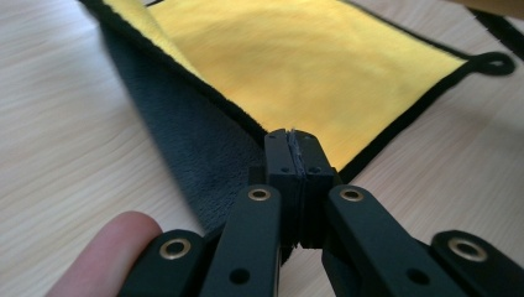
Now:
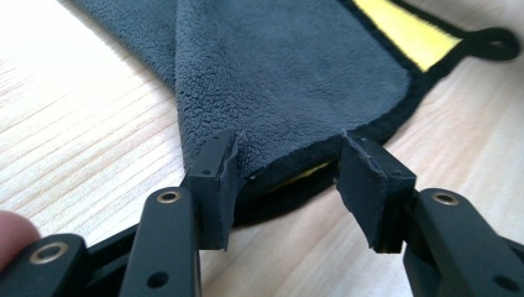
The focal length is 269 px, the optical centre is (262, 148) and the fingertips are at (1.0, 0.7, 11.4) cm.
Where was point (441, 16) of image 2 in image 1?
[453, 45]
